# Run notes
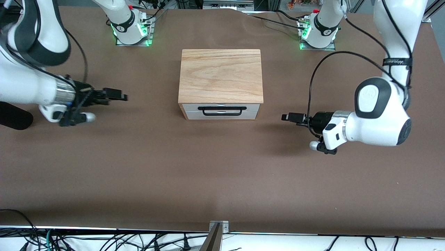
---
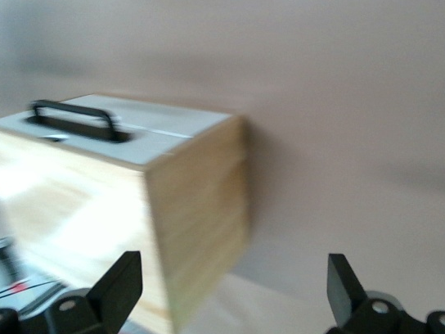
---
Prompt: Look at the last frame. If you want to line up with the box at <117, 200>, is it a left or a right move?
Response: The box at <117, 200>? left.

